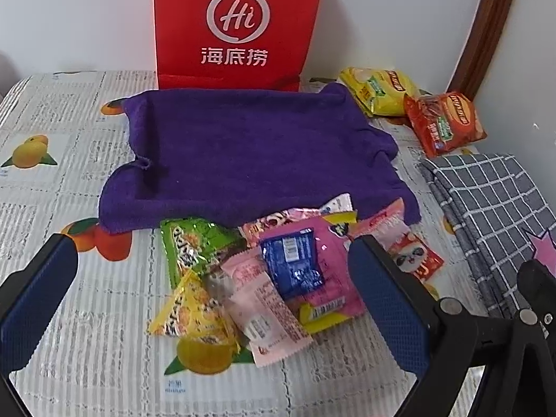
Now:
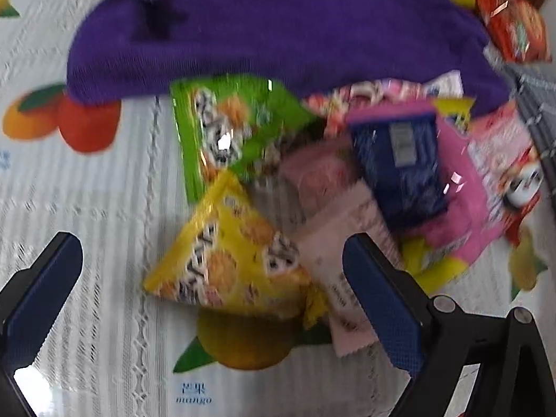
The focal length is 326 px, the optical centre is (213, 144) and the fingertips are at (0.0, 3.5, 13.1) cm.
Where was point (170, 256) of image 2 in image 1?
[162, 314]
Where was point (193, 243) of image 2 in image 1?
[172, 305]
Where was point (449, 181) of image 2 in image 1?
[325, 267]
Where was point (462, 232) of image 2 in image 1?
[337, 297]
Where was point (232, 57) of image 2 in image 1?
[192, 206]
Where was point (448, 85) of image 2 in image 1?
[338, 204]
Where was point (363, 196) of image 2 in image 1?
[265, 280]
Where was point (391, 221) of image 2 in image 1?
[284, 294]
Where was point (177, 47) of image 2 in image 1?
[162, 201]
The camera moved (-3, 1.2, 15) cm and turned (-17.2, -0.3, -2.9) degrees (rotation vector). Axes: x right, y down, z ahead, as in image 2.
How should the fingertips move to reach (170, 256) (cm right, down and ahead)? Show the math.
In image 1: (162, 314)
Lens distortion: too large to triangulate
Estimated depth ≈ 14.8 cm
Right of the camera ≈ -2.0 cm
Down from the camera ≈ 5.3 cm
From the fingertips = (right, down, depth) − fingertips = (-2.0, 5.3, 14.8) − (0.0, 3.5, 13.1) = (-2.0, 1.8, 1.7) cm
If I closed now, would that point be between the fingertips? no
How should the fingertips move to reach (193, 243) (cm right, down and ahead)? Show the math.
In image 1: (172, 305)
Lens distortion: too large to triangulate
Estimated depth ≈ 14.0 cm
Right of the camera ≈ -0.9 cm
Down from the camera ≈ 4.4 cm
From the fingertips = (right, down, depth) − fingertips = (-0.9, 4.4, 14.0) − (0.0, 3.5, 13.1) = (-0.9, 0.9, 0.9) cm
If I closed now, would that point be between the fingertips? maybe
